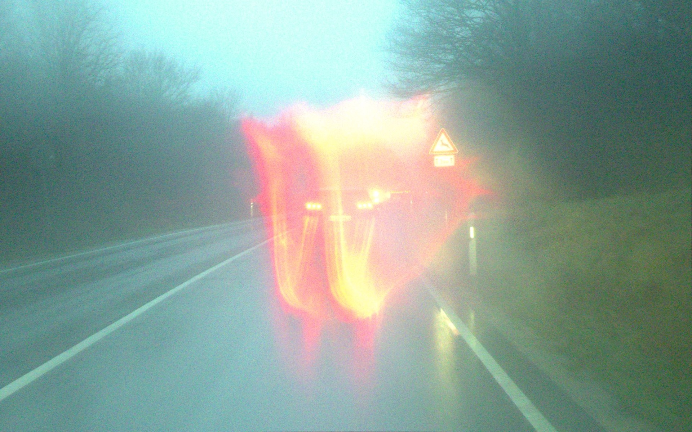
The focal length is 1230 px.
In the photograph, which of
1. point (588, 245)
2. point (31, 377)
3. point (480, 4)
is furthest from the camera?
point (480, 4)

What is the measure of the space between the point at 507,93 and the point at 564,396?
26.2 meters

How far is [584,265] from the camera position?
18.6m

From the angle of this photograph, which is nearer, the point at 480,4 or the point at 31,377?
the point at 31,377

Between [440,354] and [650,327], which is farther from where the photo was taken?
[440,354]

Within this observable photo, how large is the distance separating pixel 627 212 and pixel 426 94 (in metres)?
13.3

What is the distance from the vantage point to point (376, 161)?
1399 inches

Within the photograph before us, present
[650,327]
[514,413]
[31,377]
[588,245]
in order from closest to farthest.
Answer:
[514,413]
[31,377]
[650,327]
[588,245]

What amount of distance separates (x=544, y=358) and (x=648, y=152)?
24778 mm

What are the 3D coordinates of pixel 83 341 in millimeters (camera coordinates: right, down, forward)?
(-2408, 1196, 11441)

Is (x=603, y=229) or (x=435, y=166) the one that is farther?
(x=435, y=166)

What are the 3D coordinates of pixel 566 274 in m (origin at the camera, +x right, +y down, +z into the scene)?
(3.20, 0.91, 17.78)

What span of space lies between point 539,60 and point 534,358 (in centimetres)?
2428

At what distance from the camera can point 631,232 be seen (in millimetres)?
20430

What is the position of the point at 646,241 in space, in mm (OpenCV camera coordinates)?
(4872, 483, 19903)

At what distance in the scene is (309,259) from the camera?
26.2 m

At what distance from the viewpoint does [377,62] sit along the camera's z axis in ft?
116

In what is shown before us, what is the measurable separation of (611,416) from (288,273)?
1782 cm

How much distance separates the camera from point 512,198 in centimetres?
3522

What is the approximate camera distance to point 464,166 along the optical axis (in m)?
35.4

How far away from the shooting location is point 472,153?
3531cm

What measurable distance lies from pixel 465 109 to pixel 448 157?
1449mm

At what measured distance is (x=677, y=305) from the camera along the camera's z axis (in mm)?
12170
